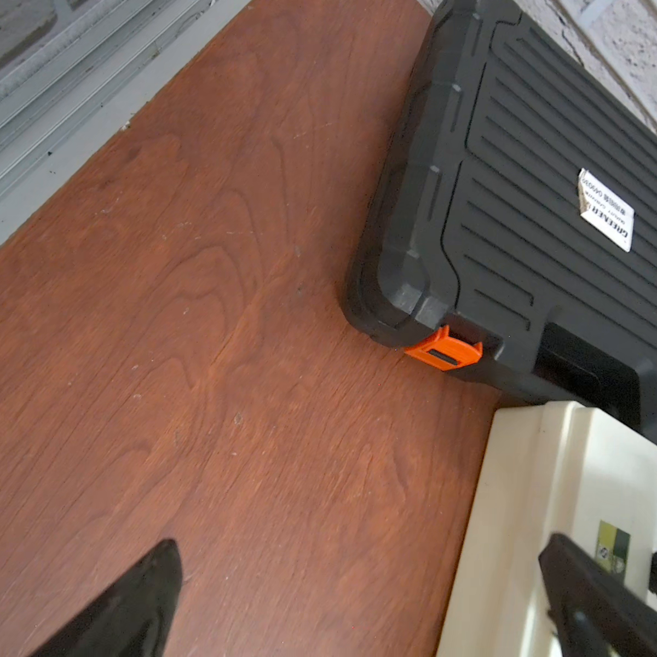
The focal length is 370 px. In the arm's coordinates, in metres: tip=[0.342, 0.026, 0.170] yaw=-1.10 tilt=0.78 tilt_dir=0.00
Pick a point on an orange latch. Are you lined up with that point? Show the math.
Orange latch: pixel (441, 350)
Going straight down, the gripper lands at: (267, 469)
Error right in the picture ~ 0.099 m
Error up in the picture ~ 0.071 m
Picture right, in the arm's axes = (cos(yaw), sin(yaw)) = (cos(-1.10), sin(-1.10)) = (0.454, -0.891)
Picture up, in the arm's axes = (-sin(yaw), cos(yaw)) = (0.891, 0.454)
Move = error right * picture right + error up * picture up = 0.099 * (0.454, -0.891) + 0.071 * (0.891, 0.454) = (0.108, -0.056) m
New position = tip + move = (0.342, 0.026) + (0.108, -0.056) = (0.450, -0.030) m
Distance to move = sqrt(0.108**2 + (-0.056)**2) = 0.122 m
Lined up (within 0.02 m)? 0.122 >= 0.02, so no
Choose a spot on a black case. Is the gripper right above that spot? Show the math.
Black case: pixel (598, 324)
Going straight down, the gripper lands at: (267, 469)
Error right in the picture ~ 0.218 m
Error up in the picture ~ 0.092 m
Picture right, in the arm's axes = (cos(yaw), sin(yaw)) = (cos(-1.10), sin(-1.10)) = (0.454, -0.891)
Picture up, in the arm's axes = (-sin(yaw), cos(yaw)) = (0.891, 0.454)
Move = error right * picture right + error up * picture up = 0.218 * (0.454, -0.891) + 0.092 * (0.891, 0.454) = (0.181, -0.152) m
New position = tip + move = (0.342, 0.026) + (0.181, -0.152) = (0.523, -0.126) m
Distance to move = sqrt(0.181**2 + (-0.152)**2) = 0.236 m
Lined up (within 0.02 m)? 0.236 >= 0.02, so no
